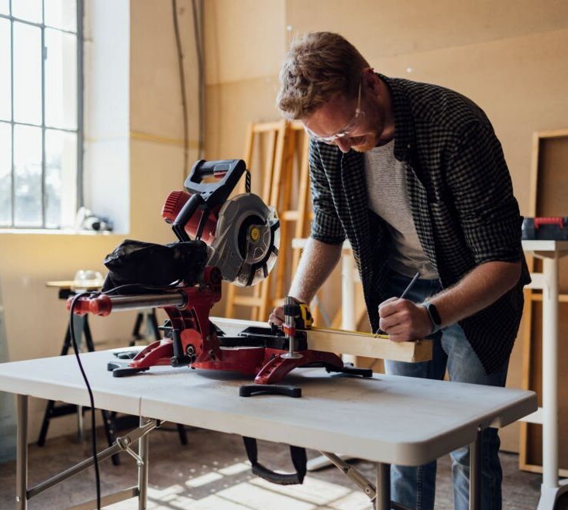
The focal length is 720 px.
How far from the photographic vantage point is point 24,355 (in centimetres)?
350

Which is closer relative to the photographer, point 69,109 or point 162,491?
point 162,491

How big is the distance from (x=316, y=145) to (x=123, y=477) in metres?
1.93

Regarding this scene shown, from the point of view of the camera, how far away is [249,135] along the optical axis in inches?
160

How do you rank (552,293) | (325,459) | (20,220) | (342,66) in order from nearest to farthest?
(342,66), (552,293), (325,459), (20,220)

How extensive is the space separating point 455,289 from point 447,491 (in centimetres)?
173

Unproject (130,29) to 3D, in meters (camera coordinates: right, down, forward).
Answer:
(-0.84, -1.24, 3.93)

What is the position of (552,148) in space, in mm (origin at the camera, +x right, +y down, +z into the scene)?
(1186, -472, 3183)

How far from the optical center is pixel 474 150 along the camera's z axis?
145cm

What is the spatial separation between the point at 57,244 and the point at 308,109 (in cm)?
255

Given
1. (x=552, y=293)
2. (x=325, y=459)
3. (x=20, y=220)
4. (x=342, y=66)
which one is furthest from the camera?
(x=20, y=220)

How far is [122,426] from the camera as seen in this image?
12.1 feet

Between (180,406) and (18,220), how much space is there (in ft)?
9.17

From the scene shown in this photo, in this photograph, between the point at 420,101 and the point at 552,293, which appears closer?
the point at 420,101

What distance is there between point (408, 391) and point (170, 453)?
224cm

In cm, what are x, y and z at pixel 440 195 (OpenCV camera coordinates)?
(33, -12, 151)

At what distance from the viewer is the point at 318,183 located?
1806 mm

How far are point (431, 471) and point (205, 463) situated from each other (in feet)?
5.73

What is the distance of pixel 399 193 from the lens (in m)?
1.64

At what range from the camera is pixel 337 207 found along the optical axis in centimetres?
172

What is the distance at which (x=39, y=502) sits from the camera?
9.12 ft

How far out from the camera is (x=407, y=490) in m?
1.72

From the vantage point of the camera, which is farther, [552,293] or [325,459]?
[325,459]
